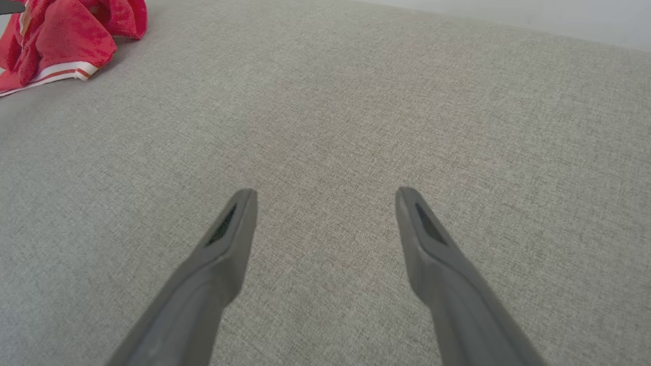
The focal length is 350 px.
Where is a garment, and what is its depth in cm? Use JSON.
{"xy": [57, 44], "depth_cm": 31.2}
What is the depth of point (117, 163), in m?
0.230
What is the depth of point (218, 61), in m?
0.292
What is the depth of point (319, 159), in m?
0.200
